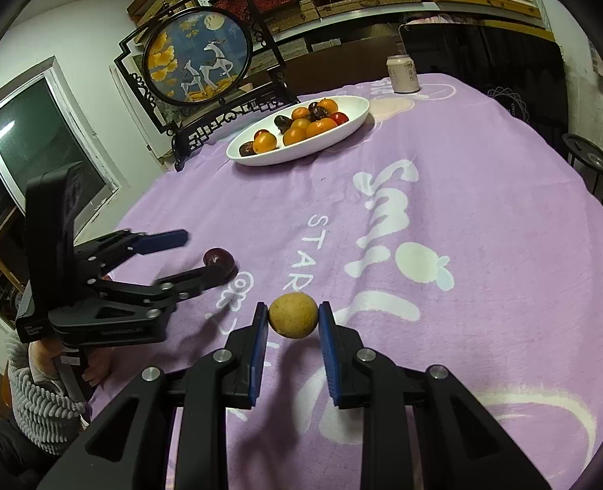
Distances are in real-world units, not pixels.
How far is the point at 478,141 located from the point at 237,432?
355mm

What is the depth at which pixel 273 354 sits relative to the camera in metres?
0.142

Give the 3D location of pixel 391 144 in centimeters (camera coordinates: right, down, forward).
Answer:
(11.3, -12.6, 27.1)

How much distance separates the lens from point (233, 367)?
74mm

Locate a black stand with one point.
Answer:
(200, 64)

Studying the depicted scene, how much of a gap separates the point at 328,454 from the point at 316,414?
0.025m

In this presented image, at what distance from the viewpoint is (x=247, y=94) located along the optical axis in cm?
56.7

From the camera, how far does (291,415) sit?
0.108m

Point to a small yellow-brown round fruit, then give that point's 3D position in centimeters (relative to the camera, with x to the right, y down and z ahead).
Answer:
[293, 314], at (-0.4, 3.3, 11.3)

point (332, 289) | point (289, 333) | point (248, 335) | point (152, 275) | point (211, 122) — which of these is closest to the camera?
point (248, 335)

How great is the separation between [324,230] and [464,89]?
0.475 meters

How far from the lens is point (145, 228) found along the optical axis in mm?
383

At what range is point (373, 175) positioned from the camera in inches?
9.36

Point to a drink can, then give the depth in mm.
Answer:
(402, 74), 395 mm

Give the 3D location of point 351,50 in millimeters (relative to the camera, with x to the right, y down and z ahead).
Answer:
(254, -961, 894)

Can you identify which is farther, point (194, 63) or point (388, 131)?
point (194, 63)

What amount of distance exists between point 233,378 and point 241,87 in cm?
147.5

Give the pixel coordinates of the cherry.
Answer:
[218,259]

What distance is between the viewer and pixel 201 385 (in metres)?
0.061

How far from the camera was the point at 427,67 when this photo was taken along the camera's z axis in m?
0.776

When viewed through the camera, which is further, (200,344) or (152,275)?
(152,275)
